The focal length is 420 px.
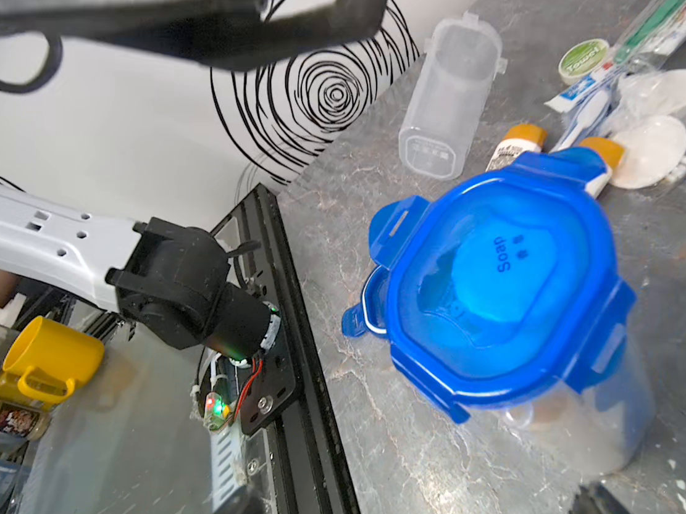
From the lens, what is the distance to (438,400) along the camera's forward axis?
13.2cm

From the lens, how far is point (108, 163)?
2.188 ft

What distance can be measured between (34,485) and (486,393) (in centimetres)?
77.0

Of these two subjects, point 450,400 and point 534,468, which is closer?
point 450,400

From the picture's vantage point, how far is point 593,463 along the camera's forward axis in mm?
187

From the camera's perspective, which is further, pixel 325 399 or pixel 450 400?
pixel 325 399

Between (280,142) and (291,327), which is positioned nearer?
(291,327)

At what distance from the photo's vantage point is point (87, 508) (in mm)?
534

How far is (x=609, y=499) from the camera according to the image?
2.99 inches

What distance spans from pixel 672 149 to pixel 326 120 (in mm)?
526

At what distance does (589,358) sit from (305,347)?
0.34 metres

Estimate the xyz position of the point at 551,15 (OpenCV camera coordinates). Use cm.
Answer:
(23.8, -25.7, 44.2)

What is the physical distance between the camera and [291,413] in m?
0.39

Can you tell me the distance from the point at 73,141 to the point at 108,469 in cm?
40.3

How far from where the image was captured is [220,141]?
2.233 feet

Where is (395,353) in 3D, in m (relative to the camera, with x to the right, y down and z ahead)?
(0.020, 0.033, 0.149)

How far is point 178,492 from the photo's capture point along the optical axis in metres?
0.43
